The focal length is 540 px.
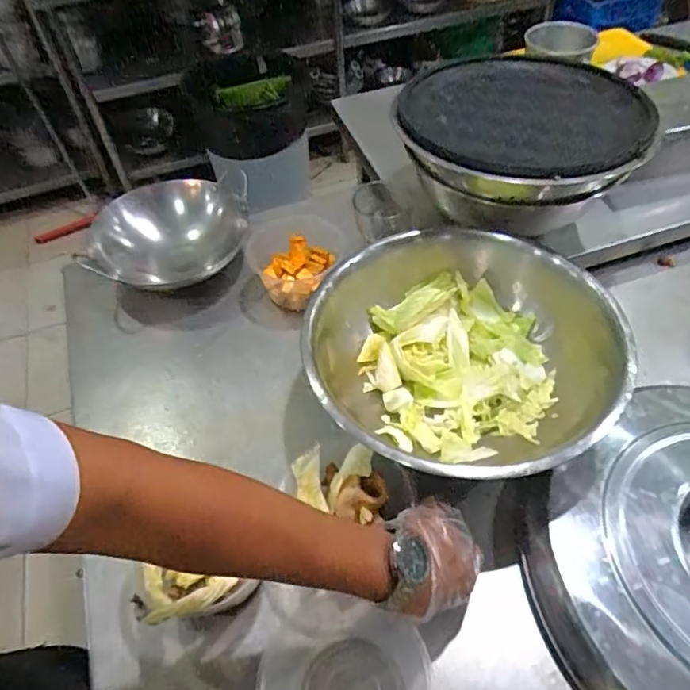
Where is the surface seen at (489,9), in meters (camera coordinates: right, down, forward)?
(0.543, -1.256, 2.026)

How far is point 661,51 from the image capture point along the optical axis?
3.487 feet

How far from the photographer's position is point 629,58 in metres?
1.046

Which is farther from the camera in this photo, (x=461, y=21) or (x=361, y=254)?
(x=461, y=21)

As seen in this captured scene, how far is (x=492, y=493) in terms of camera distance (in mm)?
616

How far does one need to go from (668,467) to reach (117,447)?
0.564m

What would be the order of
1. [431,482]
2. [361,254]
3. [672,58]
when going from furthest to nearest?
[672,58]
[361,254]
[431,482]

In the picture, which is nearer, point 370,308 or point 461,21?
point 370,308

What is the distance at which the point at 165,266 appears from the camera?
90.0 cm

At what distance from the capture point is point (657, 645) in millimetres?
487

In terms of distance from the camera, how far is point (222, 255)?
86.7cm

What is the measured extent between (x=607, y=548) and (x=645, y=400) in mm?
206

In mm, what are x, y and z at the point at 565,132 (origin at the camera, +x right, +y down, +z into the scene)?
(323, -311, 792)

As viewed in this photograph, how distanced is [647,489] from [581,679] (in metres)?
0.202

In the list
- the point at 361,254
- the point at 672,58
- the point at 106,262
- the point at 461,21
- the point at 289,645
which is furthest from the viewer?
the point at 461,21

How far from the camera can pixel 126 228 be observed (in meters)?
0.905

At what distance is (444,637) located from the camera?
545mm

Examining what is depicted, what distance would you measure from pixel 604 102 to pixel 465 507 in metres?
0.614

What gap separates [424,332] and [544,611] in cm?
35.5

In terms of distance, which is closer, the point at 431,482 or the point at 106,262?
the point at 431,482

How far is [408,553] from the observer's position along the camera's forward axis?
1.456ft

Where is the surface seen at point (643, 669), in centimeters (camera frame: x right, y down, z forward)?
(26.6, 29.0, 48.2)

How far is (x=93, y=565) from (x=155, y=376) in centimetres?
28.7
